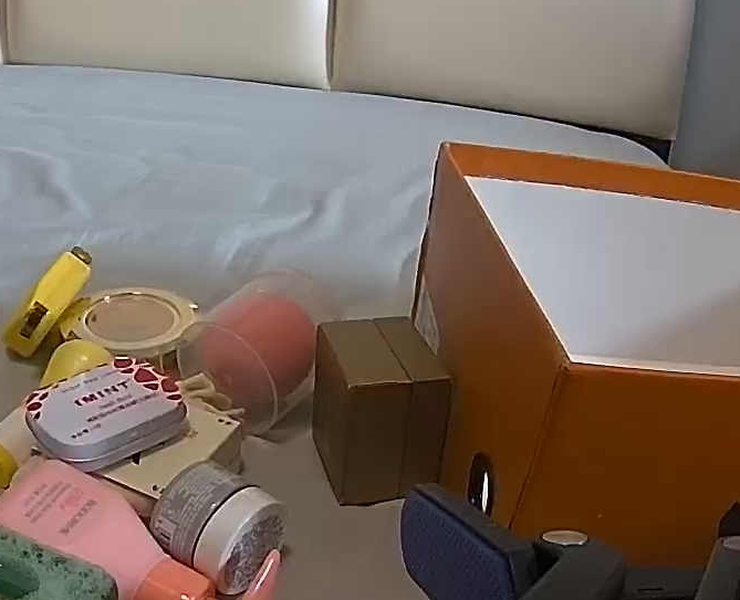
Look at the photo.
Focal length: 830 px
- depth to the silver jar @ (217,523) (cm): 26
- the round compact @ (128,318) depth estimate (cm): 39
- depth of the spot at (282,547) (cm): 30
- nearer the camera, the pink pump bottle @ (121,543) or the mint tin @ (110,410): pink pump bottle
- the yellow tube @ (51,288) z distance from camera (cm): 38
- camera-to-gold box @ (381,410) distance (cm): 31
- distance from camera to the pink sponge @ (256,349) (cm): 34
